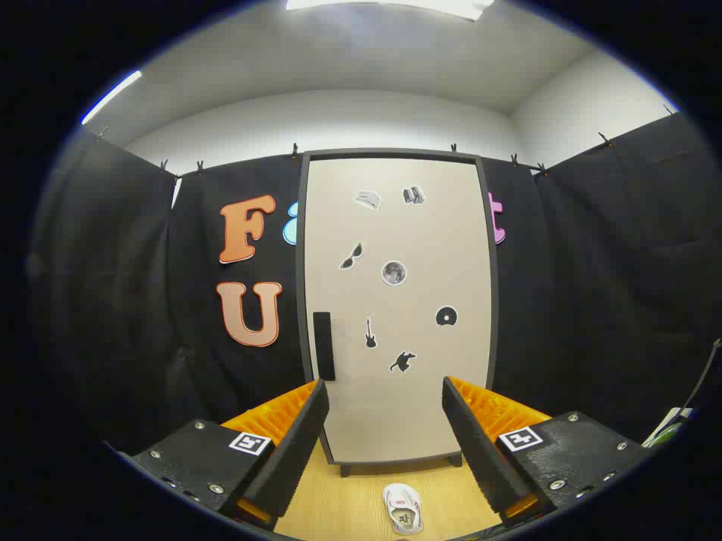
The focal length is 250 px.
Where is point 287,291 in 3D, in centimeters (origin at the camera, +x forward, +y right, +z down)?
(94.4, -29.1, 9.1)

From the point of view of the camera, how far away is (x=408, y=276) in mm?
425

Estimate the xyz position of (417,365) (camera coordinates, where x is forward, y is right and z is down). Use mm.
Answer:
(412, 102, 200)

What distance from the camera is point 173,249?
969mm

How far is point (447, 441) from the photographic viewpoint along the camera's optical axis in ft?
1.305

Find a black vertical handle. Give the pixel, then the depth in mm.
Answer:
(323, 346), 386 mm

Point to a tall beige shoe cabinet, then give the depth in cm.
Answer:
[413,240], 43.0 cm

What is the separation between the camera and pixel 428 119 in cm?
119.2

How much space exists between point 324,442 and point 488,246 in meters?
0.578

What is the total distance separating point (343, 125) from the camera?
1151mm

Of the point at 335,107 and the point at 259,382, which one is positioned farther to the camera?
the point at 335,107

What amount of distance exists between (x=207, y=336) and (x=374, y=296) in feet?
3.104

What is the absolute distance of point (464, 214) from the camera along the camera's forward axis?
17.00 inches

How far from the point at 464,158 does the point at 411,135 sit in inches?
36.73

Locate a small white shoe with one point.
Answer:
[403, 508]

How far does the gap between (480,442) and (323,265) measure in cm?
38.7

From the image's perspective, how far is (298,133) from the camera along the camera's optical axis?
1.125 metres

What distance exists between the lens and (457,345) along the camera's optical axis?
41.4 cm

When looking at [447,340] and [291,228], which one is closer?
[447,340]

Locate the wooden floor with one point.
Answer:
(330, 511)

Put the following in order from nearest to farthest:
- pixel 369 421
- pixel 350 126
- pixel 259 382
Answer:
pixel 369 421 → pixel 259 382 → pixel 350 126
